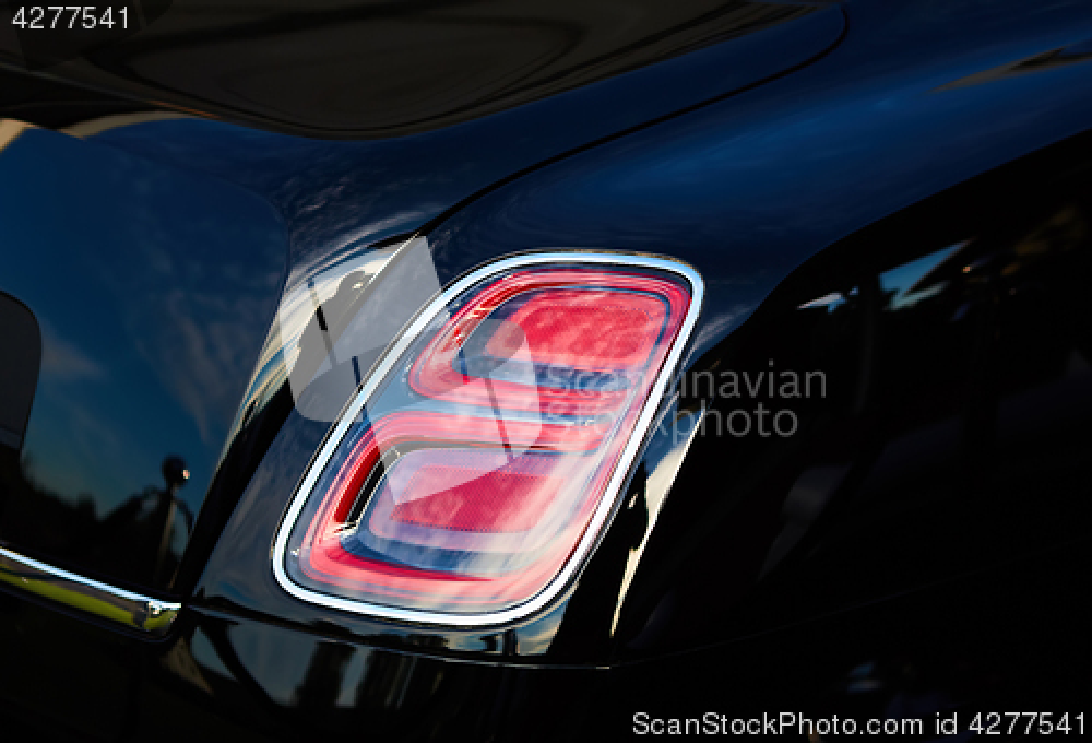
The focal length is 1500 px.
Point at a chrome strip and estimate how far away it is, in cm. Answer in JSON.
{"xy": [601, 505], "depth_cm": 106.0}
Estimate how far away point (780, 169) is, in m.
1.13
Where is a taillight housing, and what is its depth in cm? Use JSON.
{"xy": [488, 442], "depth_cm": 109.1}
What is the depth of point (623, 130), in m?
1.20
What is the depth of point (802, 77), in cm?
124.7
